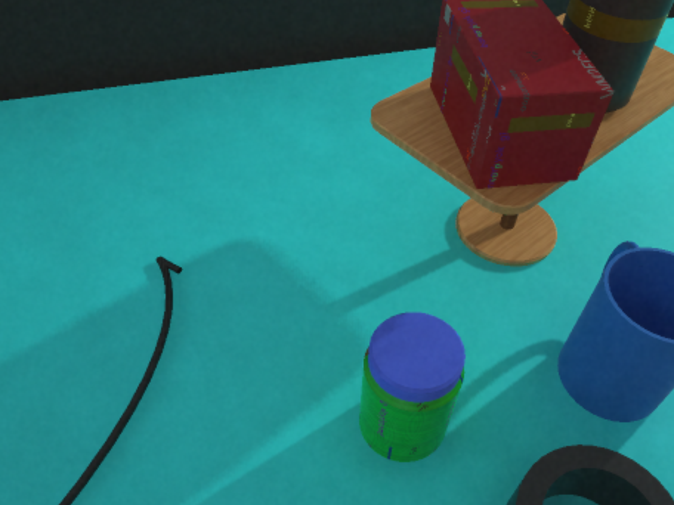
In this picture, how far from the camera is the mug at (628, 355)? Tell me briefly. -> From where the picture was taken, the mug at (628, 355) is about 385 mm away.
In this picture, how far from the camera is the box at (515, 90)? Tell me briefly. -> From where the picture was taken, the box at (515, 90) is about 338 mm away.
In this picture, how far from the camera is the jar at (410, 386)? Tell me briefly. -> From where the picture was taken, the jar at (410, 386) is about 346 mm away.
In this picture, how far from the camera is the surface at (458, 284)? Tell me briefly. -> From where the picture was taken, the surface at (458, 284) is about 534 mm away.
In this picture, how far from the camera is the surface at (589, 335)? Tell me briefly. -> From where the picture was taken, the surface at (589, 335) is about 415 mm away.
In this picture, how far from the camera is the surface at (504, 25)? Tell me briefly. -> From where the picture was taken, the surface at (504, 25) is about 390 mm away.
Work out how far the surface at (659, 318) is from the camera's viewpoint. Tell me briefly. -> In this image, the depth of the surface at (659, 318) is roughly 451 mm.
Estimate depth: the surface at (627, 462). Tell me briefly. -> From the lens, the surface at (627, 462) is about 367 mm away.
